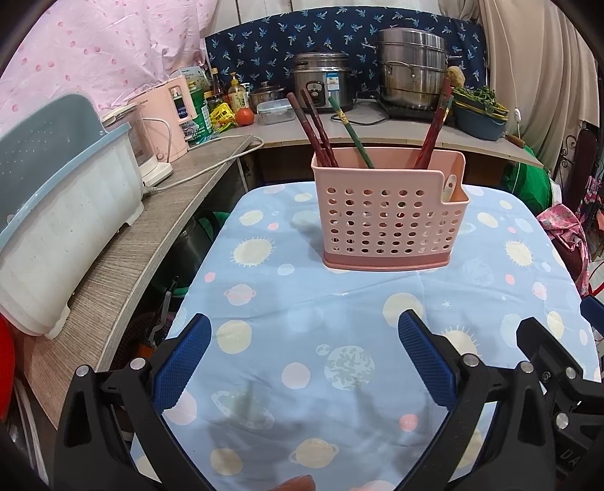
Find a rice cooker. Give the pixel, then the depth in mm. -> x=321, y=81, 709 millimeters
Point to a wooden counter. -> x=125, y=249
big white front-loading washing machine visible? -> no
The pale utensil handle at x=449, y=187 or point x=398, y=72: which one is nearer the camera? -> pale utensil handle at x=449, y=187
